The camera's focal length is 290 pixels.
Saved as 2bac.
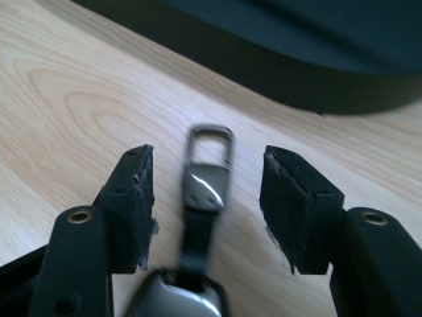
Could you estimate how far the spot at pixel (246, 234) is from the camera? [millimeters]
~120 millimetres.
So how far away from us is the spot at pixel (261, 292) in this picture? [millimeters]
~110 millimetres.
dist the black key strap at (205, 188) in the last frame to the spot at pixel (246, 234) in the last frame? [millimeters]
~25 millimetres.
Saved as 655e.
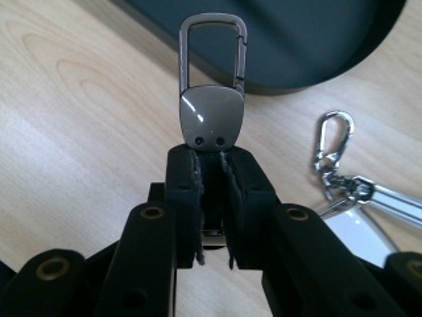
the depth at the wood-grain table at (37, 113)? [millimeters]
~190 millimetres.
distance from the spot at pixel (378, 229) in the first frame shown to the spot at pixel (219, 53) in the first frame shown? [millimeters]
~105 millimetres.
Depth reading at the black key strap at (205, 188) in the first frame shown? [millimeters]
~121 millimetres.
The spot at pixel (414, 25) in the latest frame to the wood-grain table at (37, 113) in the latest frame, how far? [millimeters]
~271 millimetres.
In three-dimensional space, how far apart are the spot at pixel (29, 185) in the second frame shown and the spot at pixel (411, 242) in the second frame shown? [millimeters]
~278 millimetres.
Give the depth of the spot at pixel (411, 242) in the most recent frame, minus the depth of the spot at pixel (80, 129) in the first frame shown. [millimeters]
85 millimetres.
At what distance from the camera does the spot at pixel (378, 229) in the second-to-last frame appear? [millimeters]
~64 millimetres.
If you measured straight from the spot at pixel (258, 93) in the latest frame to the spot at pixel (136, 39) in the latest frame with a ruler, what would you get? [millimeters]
~93 millimetres.
